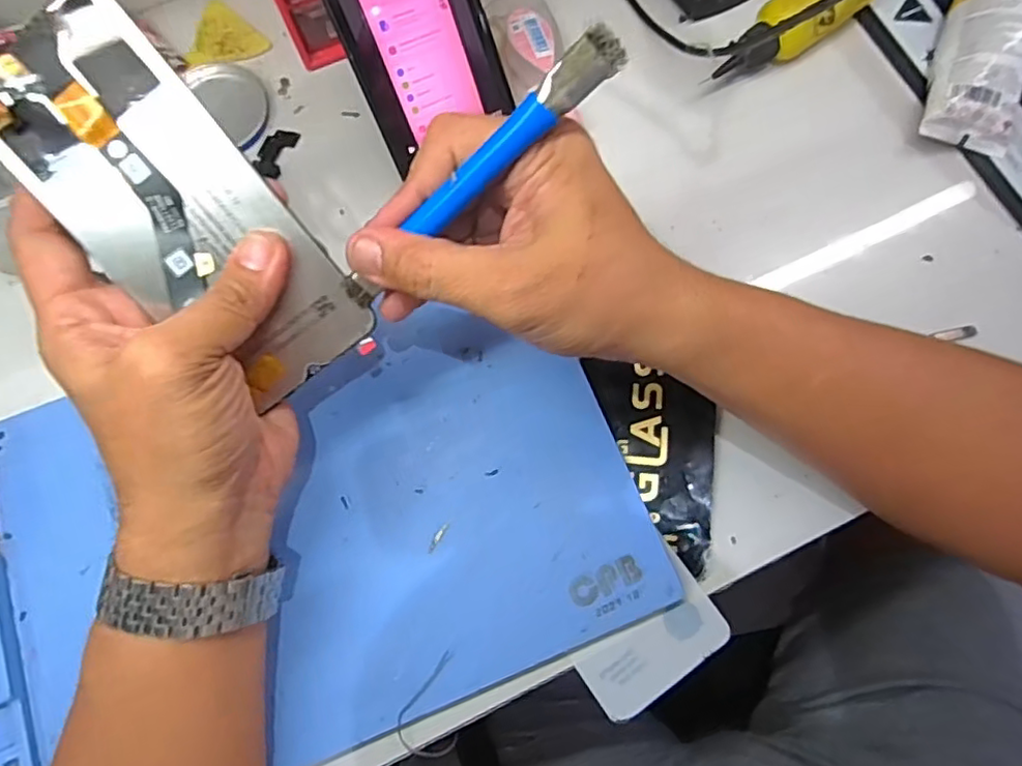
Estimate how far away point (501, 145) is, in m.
0.233
